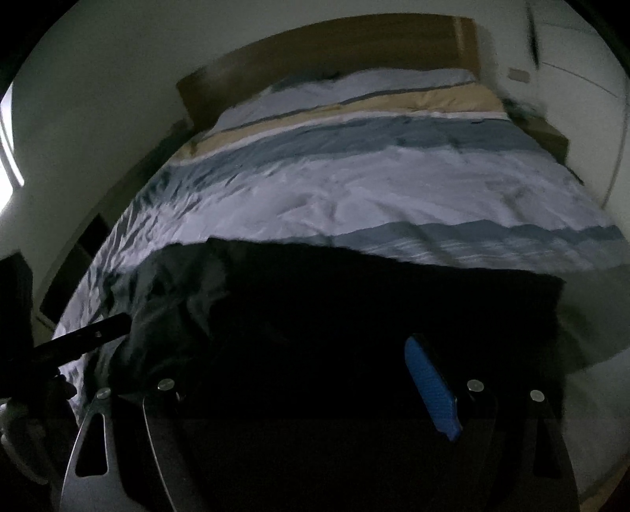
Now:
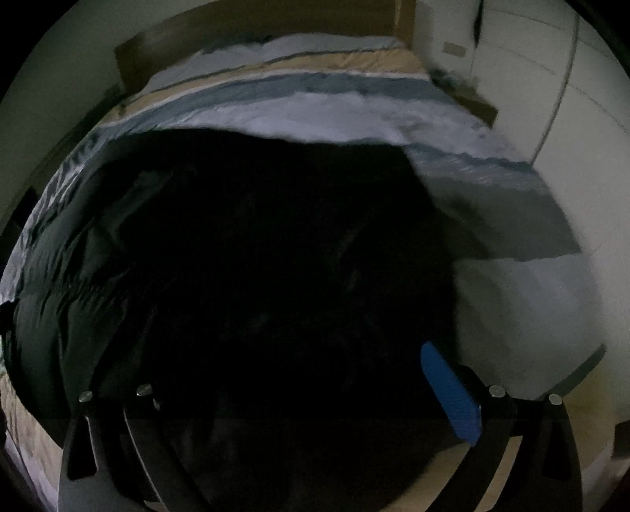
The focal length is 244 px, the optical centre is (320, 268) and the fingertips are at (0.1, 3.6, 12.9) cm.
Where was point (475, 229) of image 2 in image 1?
[579, 334]
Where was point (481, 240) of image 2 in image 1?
[583, 346]
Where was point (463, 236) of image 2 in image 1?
[570, 350]
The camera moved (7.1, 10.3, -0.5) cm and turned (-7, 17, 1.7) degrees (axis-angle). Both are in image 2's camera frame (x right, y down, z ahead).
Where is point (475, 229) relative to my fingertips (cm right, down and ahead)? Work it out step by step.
Same point in image 1: (579, 334)
Lens distortion: too large to triangulate
Estimated depth ≈ 27.6 cm
Right of the camera ≈ 20.9 cm
Down from the camera ≈ -5.2 cm
Offset = (right, down, depth) − fingertips = (20.9, -5.2, 27.6) − (0.1, 3.6, 12.9) = (20.8, -8.8, 14.7) cm
Between the fingers? no
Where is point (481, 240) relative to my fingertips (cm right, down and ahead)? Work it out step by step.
Same point in image 1: (583, 346)
Lens distortion: too large to triangulate
Estimated depth ≈ 26.8 cm
Right of the camera ≈ 21.1 cm
Down from the camera ≈ -3.7 cm
Offset = (right, down, depth) − fingertips = (21.1, -3.7, 26.8) − (0.1, 3.6, 12.9) = (21.0, -7.3, 13.9) cm
Between the fingers? no
